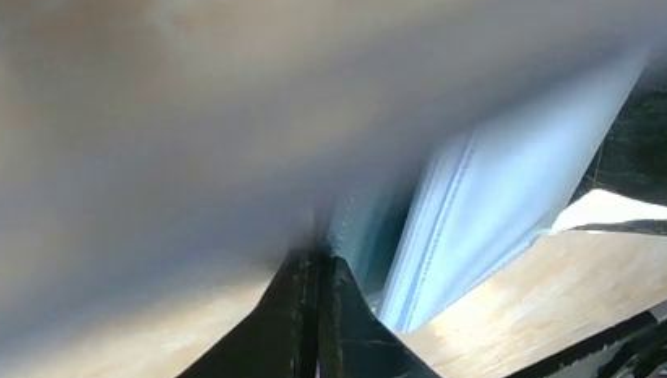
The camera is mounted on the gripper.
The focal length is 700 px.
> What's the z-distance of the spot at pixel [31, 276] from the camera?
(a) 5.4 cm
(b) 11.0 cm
(b)
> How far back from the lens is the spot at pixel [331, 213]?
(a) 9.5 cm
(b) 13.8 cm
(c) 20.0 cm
(b)
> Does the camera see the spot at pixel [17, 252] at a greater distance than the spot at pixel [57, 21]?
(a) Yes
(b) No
(a)
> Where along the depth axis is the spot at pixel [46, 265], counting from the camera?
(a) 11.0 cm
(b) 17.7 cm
(a)
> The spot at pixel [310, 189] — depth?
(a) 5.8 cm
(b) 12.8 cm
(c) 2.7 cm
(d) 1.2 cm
(b)
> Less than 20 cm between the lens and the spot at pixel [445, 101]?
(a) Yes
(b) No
(a)
